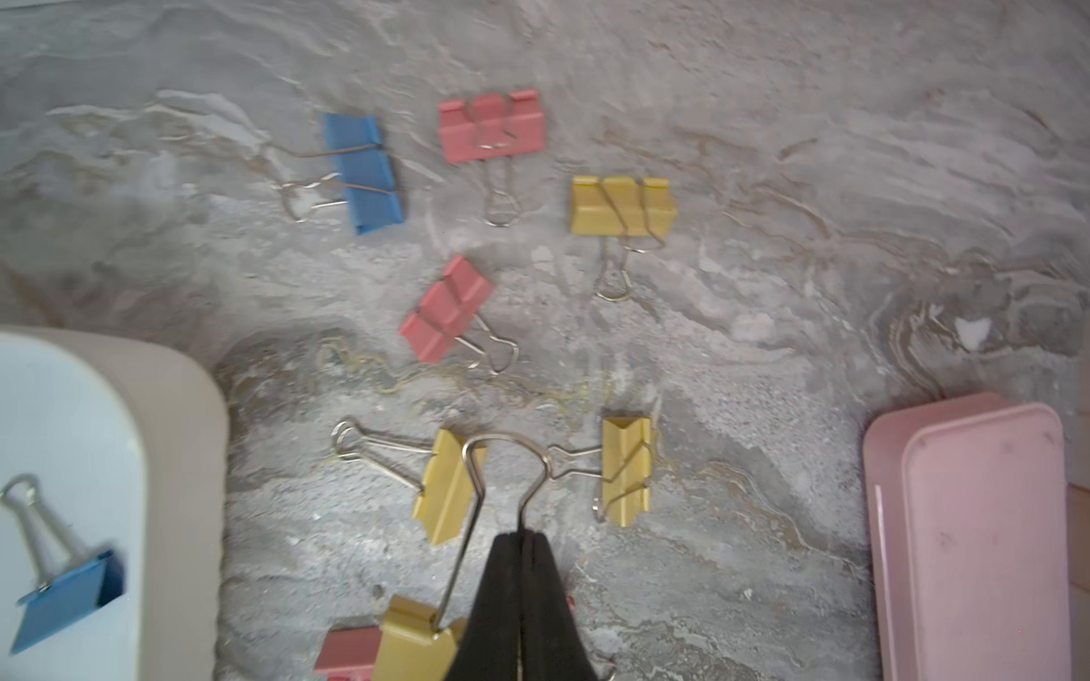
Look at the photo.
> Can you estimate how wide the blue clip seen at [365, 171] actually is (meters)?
0.025
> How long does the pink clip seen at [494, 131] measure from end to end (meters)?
0.051
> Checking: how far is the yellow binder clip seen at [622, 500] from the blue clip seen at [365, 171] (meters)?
0.205
